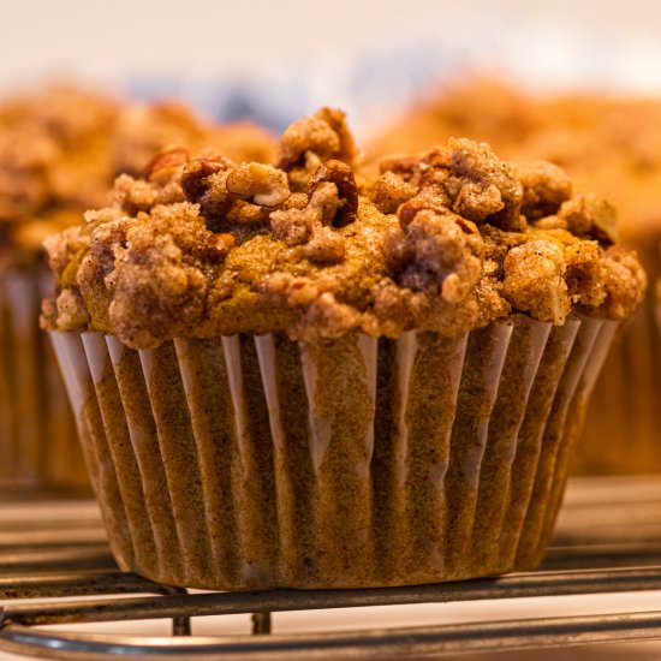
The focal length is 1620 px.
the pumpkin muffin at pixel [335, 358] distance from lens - 19 centimeters.
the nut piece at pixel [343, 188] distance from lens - 19 centimeters.
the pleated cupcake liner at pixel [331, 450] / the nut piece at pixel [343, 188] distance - 3 centimeters.
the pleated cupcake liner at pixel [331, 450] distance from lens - 20 centimeters.
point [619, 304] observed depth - 21 centimeters.
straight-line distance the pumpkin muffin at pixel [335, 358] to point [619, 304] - 4 centimeters.
